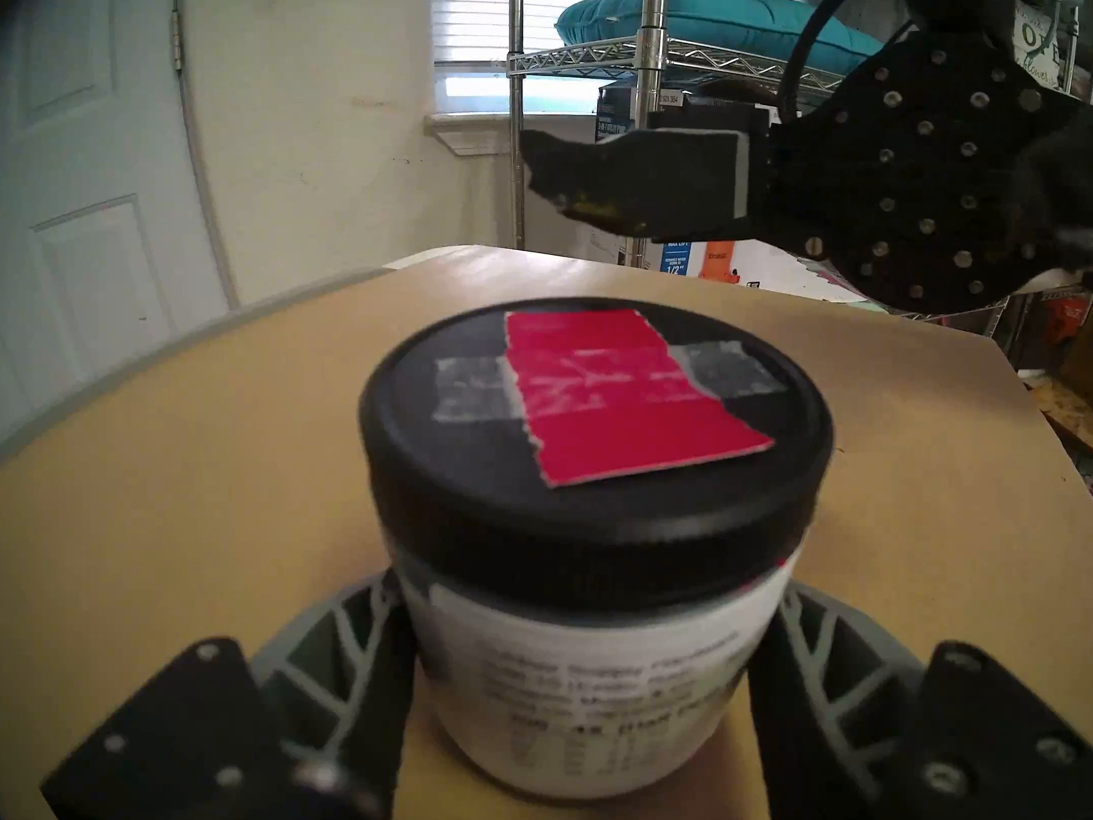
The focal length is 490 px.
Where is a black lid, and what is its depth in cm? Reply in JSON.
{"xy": [648, 540], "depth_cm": 5.5}
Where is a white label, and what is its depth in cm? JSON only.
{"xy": [567, 711], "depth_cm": 7.1}
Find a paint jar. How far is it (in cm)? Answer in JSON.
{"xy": [589, 620], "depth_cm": 6.2}
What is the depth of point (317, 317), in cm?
29.2
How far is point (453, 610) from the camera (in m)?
0.07
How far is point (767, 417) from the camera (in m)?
0.07
